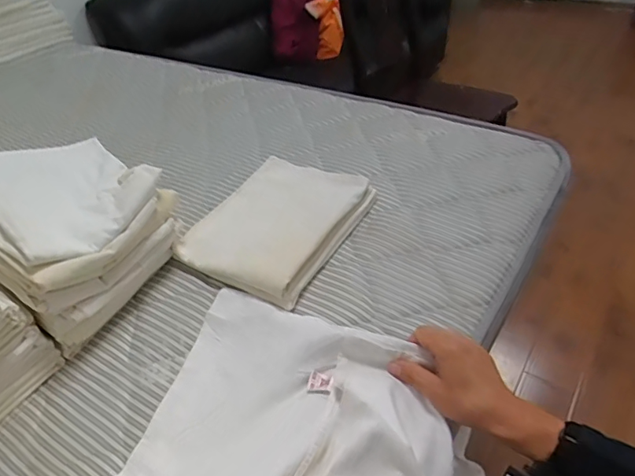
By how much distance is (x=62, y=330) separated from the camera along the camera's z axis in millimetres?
581

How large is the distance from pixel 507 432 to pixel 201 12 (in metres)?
1.718

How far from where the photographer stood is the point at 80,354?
62.0cm

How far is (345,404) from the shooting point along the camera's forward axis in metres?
0.500

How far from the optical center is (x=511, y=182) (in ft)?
2.711

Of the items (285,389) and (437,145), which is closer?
(285,389)

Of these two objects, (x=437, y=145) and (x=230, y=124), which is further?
(x=230, y=124)

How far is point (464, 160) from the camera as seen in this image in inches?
34.34

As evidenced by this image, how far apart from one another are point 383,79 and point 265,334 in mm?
1098

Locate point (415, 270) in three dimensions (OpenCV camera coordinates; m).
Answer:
(0.133, 0.044, 0.698)

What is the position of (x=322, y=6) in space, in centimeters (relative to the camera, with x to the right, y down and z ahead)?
(1.6, -86.3, 184.2)

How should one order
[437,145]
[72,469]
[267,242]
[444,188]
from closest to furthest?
[72,469], [267,242], [444,188], [437,145]

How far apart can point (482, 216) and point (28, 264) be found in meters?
0.620

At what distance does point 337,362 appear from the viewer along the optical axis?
1.919 ft

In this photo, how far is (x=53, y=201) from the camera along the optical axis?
65.5 cm

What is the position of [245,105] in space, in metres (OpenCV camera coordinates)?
(-0.158, -0.293, 1.077)

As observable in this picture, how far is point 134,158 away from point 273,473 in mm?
682

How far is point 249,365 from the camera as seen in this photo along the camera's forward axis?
0.575 meters

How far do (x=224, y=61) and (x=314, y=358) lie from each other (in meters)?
1.609

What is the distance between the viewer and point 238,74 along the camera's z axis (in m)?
1.175

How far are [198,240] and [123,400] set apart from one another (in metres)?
0.238

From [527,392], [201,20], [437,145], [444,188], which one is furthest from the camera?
[201,20]

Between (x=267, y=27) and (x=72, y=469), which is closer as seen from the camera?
(x=72, y=469)
